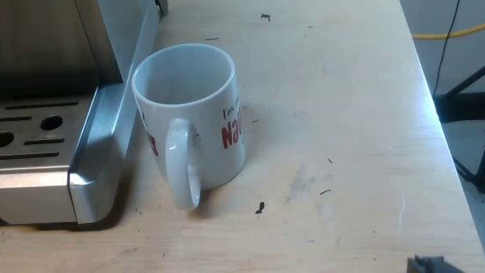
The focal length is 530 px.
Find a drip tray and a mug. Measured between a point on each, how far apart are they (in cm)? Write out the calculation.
Drip tray: at (15, 142), depth ≈ 43.5 cm
Mug: at (192, 124), depth ≈ 39.8 cm
Difference in the image plane ≈ 14.8 cm
Depth difference = 43.5 − 39.8 = 3.7 cm
Straight-line distance = √(difference in the image plane² + depth difference²) = √(14.8² + 3.7²) = 15.3 cm
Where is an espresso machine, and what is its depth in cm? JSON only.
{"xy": [28, 47], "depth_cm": 46.1}
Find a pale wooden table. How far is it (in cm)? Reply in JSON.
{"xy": [322, 254], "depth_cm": 40.0}
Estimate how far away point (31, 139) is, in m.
0.435
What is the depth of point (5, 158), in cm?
42.5
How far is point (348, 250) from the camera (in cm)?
40.0
